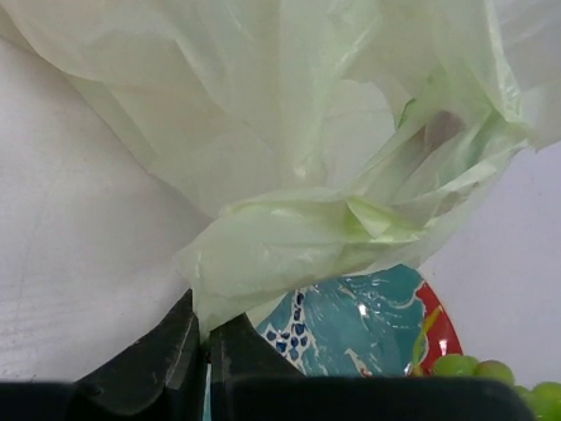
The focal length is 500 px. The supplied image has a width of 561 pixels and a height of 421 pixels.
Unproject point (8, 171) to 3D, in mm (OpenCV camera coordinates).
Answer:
(-131, -19, 227)

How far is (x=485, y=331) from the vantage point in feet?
1.308

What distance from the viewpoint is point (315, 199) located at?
113mm

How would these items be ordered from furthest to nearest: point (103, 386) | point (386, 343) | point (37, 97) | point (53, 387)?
point (386, 343) → point (37, 97) → point (103, 386) → point (53, 387)

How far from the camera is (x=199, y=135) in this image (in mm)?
245

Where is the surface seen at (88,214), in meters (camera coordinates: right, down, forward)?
(-0.097, 0.002, 0.242)

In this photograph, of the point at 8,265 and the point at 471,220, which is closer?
the point at 8,265

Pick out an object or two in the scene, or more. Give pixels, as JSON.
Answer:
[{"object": "plastic bag", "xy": [286, 121]}]

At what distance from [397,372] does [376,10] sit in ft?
0.771

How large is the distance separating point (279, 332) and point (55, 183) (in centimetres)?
14.3

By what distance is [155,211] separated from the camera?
26.7 centimetres

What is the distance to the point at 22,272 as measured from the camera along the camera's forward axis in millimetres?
214

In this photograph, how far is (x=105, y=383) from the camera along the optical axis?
0.241 feet

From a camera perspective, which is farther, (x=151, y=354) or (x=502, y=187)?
(x=502, y=187)

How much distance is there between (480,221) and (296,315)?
0.783ft

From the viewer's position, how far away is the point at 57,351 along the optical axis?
0.689ft

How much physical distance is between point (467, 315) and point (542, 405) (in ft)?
0.602

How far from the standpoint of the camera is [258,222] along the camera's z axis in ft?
0.373
